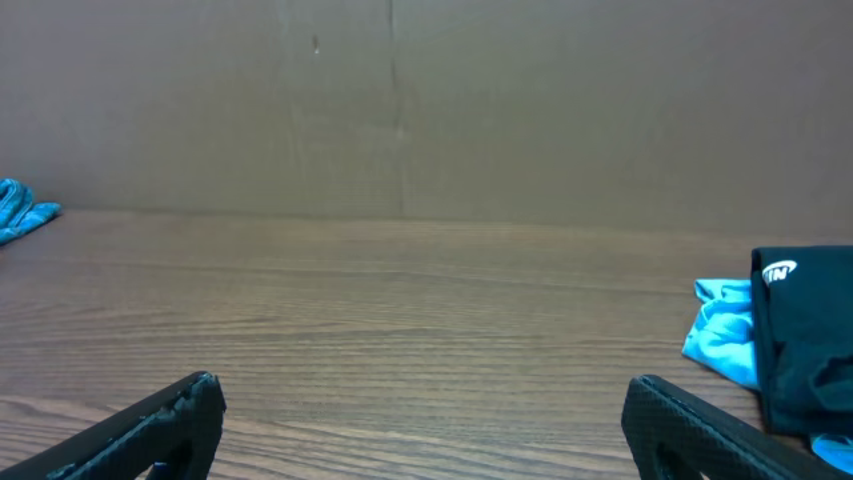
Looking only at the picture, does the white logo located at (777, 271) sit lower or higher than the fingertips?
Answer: Higher.
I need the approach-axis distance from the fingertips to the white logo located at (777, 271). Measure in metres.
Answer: 0.239 m.
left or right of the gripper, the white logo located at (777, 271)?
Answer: Right.
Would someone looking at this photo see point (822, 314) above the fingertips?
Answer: Yes.
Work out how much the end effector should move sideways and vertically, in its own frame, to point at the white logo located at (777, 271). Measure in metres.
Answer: Right 0.290 m / down 0.099 m.
